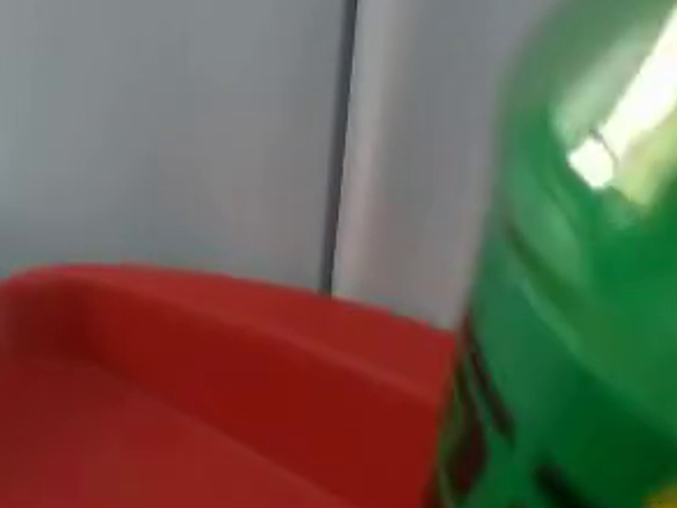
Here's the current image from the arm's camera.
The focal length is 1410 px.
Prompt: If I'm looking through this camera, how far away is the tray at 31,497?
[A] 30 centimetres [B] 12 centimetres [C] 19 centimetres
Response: [A] 30 centimetres

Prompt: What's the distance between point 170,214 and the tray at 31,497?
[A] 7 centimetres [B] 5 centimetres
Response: [A] 7 centimetres

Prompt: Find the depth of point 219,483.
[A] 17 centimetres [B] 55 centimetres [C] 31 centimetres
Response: [C] 31 centimetres

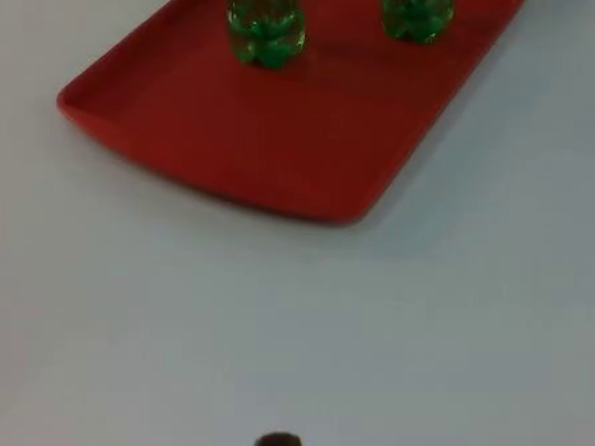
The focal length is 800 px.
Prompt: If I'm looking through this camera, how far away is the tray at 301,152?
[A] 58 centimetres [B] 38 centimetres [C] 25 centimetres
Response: [A] 58 centimetres

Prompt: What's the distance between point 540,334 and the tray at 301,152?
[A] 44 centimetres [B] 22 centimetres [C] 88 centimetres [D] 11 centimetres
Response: [B] 22 centimetres

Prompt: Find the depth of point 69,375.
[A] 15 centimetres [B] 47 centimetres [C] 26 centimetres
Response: [B] 47 centimetres

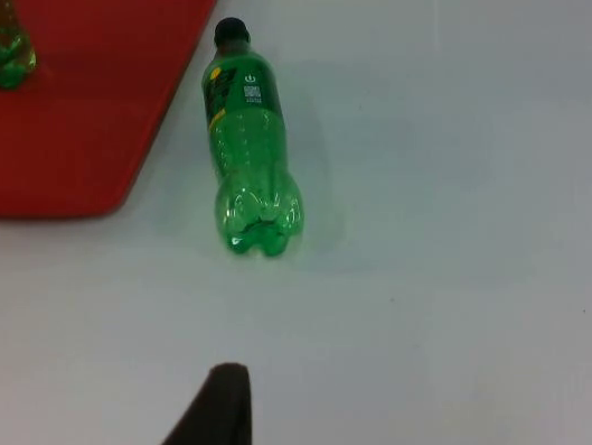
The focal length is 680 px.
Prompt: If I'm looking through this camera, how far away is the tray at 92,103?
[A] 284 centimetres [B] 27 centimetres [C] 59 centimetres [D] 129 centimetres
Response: [C] 59 centimetres

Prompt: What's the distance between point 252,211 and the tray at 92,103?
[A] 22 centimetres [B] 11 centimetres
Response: [A] 22 centimetres

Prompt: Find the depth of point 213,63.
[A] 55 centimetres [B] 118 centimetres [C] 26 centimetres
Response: [A] 55 centimetres

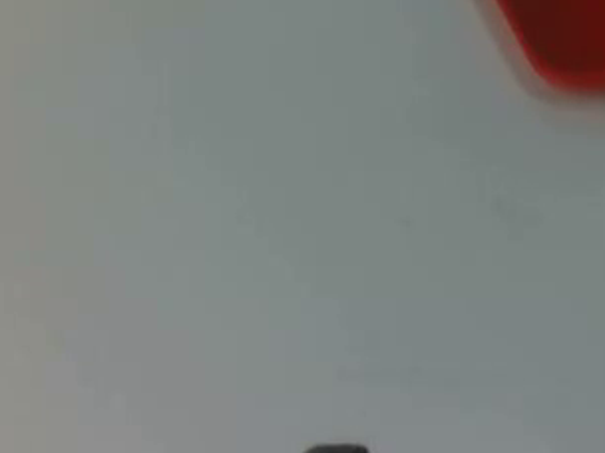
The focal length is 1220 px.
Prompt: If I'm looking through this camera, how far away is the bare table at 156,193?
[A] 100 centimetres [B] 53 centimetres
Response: [B] 53 centimetres

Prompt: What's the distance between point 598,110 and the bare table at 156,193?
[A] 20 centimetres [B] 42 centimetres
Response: [A] 20 centimetres

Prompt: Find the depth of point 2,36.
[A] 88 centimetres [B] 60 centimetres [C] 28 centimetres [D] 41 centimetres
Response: [B] 60 centimetres

